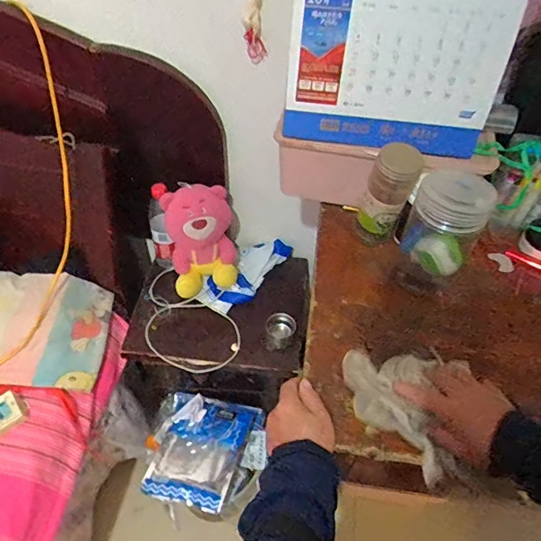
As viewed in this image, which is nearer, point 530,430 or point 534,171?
point 530,430

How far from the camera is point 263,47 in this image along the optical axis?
2.515ft

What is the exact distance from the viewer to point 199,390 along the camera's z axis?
3.603 ft

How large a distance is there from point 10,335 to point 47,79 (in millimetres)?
499

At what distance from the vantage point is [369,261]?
0.654 m

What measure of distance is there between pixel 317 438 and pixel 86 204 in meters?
0.764

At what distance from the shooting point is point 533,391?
536 millimetres

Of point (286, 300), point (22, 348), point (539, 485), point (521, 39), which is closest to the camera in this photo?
point (539, 485)

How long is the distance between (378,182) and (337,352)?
0.226m

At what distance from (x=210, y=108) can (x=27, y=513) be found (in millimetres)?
799

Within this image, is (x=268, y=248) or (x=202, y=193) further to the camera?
(x=268, y=248)

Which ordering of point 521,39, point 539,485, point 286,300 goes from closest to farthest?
1. point 539,485
2. point 521,39
3. point 286,300

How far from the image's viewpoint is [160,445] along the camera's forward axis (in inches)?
39.80

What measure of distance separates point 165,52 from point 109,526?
3.733 feet

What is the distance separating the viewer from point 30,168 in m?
0.983

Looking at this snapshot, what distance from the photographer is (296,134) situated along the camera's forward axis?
0.634 metres

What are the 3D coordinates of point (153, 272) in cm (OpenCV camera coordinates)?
(-28.1, 0.4, 109.0)

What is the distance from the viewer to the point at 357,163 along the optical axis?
645 mm

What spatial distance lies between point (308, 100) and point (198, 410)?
733mm

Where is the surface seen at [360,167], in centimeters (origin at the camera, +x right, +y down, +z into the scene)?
(12.9, -14.9, 64.9)

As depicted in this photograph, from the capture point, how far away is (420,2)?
0.521 metres

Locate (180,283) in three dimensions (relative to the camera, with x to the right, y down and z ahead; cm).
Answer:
(-21.0, 3.1, 105.5)

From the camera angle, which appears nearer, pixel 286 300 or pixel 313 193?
pixel 313 193
